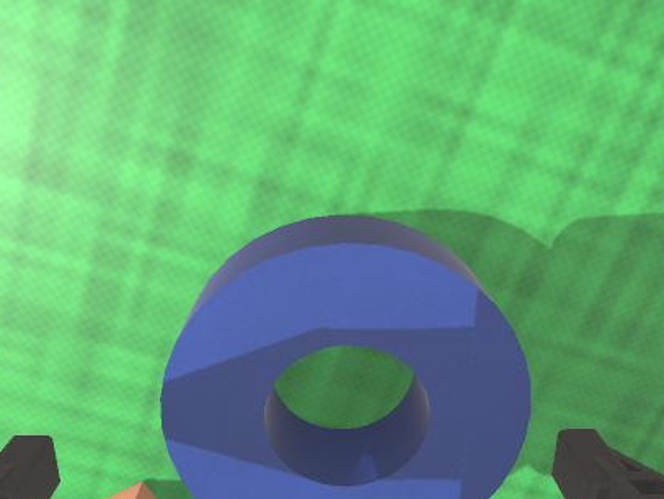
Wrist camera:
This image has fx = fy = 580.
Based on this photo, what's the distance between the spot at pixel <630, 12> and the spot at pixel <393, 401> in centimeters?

~9.2 centimeters

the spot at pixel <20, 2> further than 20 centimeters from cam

no

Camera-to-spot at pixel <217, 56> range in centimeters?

~10.7 centimeters

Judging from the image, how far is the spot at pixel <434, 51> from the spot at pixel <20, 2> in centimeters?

~7.5 centimeters

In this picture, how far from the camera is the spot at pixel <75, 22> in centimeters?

~10.5 centimeters

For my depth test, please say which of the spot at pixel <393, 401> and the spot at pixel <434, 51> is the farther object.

the spot at pixel <393, 401>

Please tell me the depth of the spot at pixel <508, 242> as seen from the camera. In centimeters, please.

~12.0 centimeters

